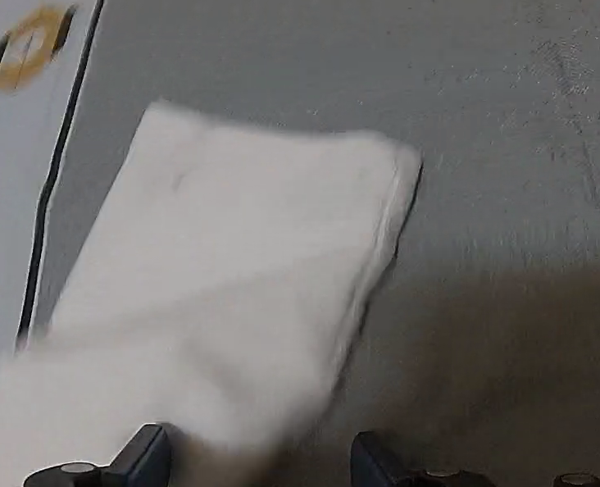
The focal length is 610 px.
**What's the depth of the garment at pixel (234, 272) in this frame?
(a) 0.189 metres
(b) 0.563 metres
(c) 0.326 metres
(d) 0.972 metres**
a

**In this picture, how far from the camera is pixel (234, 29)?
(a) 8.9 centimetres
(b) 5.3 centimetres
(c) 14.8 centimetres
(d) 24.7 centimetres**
d

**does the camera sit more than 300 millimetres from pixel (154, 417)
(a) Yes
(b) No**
b

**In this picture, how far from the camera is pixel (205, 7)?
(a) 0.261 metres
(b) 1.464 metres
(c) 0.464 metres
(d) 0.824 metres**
a

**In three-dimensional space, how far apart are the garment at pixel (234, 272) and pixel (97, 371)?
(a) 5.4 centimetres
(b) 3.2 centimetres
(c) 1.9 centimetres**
a

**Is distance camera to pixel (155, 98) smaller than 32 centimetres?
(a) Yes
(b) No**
a

